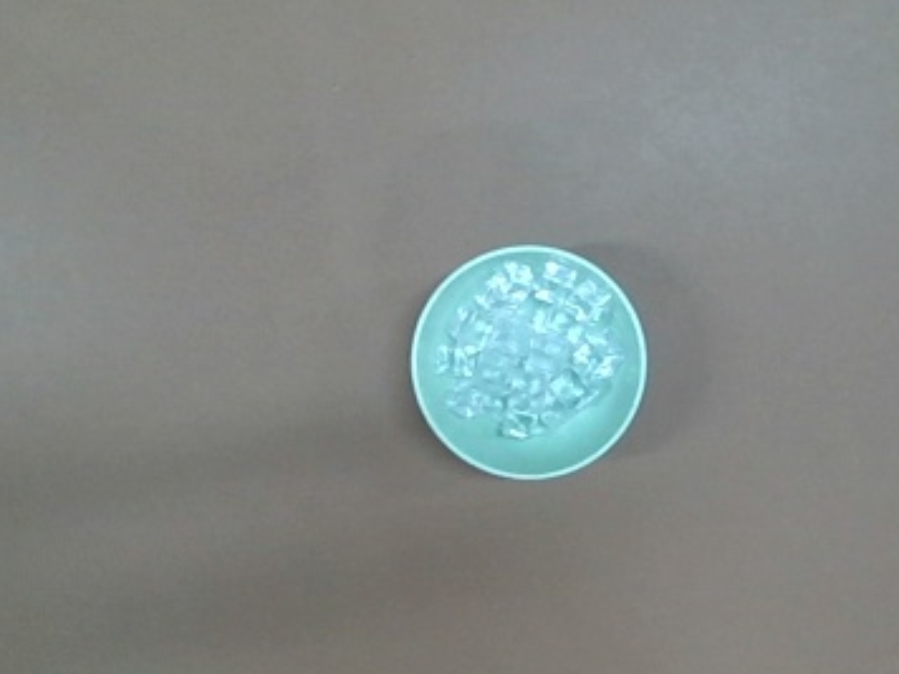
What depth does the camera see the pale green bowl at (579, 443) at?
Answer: Approximately 58.6 cm.
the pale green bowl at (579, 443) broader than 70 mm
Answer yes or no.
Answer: Yes
